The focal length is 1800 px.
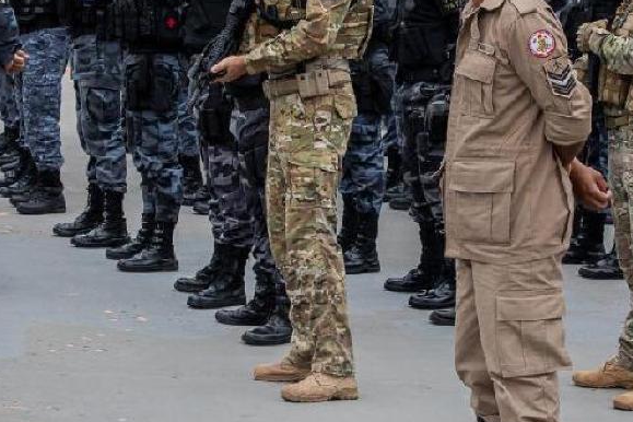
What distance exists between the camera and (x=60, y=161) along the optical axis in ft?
42.5

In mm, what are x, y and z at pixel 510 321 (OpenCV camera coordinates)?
(645, 370, 5995)

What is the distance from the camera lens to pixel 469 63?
6153 mm

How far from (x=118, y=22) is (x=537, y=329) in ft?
17.0

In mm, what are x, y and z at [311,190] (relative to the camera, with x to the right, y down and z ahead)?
(-23, -87, 7744)

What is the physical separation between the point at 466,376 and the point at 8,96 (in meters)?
9.21

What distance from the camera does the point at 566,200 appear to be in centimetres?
612

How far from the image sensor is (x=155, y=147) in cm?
1073

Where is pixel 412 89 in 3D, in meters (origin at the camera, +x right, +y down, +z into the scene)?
(0.56, -0.72, 10.54)

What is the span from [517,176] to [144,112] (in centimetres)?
499

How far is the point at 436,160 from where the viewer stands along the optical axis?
10152 mm

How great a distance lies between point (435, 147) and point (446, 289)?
0.84 meters

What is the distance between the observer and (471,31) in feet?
20.5

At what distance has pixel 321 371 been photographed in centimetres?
774

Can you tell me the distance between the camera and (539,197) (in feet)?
19.9

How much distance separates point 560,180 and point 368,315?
147 inches

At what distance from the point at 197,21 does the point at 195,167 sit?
3.37 m

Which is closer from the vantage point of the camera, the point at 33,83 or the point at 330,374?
the point at 330,374

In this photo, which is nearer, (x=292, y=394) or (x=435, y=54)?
(x=292, y=394)

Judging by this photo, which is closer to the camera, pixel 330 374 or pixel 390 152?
pixel 330 374

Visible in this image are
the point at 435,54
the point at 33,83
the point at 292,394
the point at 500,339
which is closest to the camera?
the point at 500,339

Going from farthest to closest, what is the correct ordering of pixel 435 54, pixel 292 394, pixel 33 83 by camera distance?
pixel 33 83
pixel 435 54
pixel 292 394

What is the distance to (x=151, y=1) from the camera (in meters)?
10.4
